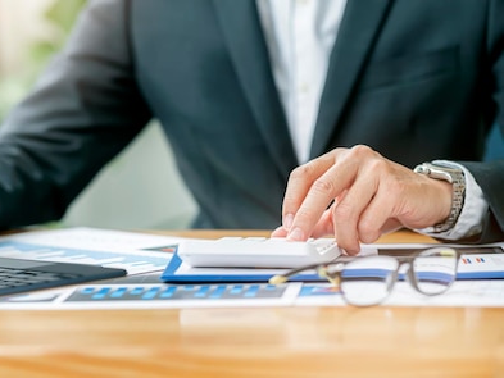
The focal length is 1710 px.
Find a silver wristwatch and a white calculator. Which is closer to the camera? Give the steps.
Silver wristwatch: at (455, 191), depth ≈ 188.6 cm
White calculator: at (257, 253), depth ≈ 164.2 cm
Depths: 164.2 < 188.6
Answer: white calculator
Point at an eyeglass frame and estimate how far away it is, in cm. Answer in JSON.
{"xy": [402, 262], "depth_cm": 157.3}
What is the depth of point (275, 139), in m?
2.44
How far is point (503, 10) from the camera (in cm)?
232.2
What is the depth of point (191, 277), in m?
1.63
